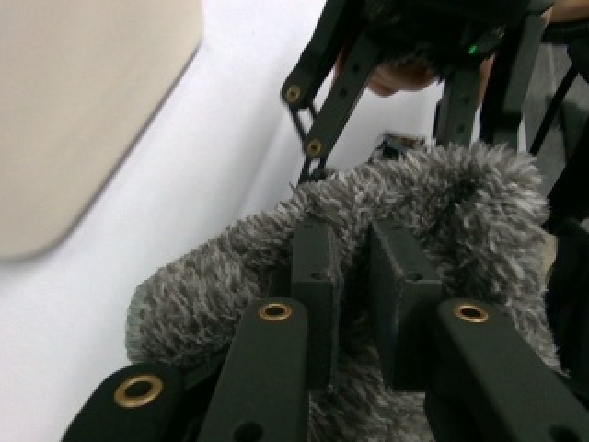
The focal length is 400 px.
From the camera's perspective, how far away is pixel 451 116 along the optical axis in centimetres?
14.5

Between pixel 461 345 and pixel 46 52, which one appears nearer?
pixel 461 345

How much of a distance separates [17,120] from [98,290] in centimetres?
9.7

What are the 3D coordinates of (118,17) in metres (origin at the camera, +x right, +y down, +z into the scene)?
(-0.095, -0.111, 0.220)

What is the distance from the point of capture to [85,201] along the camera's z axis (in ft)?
0.819

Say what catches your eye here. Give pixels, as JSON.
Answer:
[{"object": "grey sock", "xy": [437, 197]}]

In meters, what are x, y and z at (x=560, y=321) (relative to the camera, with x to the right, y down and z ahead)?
(0.226, 0.085, 0.326)

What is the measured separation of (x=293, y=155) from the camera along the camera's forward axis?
28.9 centimetres

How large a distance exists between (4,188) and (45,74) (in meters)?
0.056

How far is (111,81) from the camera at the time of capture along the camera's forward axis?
9.20 inches

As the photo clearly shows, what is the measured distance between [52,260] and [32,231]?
0.024m

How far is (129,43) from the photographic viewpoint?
0.238 metres

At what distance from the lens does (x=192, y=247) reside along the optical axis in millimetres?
247

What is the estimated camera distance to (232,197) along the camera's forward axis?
0.267 metres

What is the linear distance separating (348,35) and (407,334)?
12.9 centimetres

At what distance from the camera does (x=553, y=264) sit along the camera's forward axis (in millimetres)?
380

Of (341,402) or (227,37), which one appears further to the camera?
(227,37)

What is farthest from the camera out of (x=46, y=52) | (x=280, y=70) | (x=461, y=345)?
(x=280, y=70)
